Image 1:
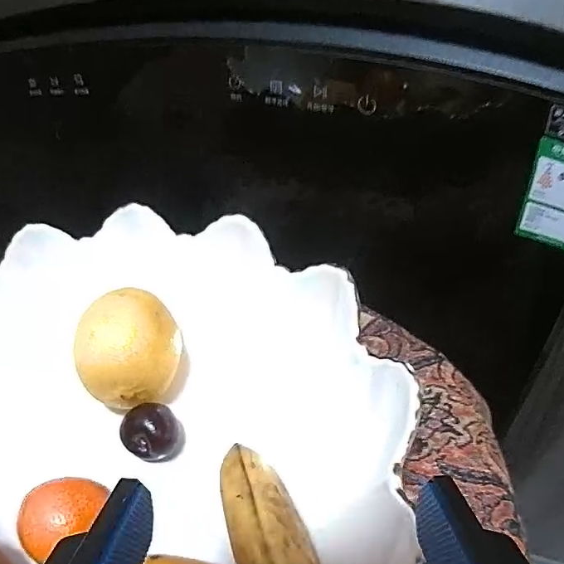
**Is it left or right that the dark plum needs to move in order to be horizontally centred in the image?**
right

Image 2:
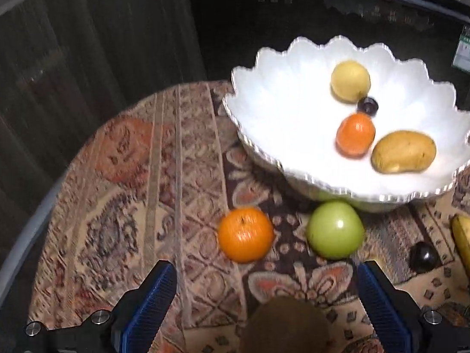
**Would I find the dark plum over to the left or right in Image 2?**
right

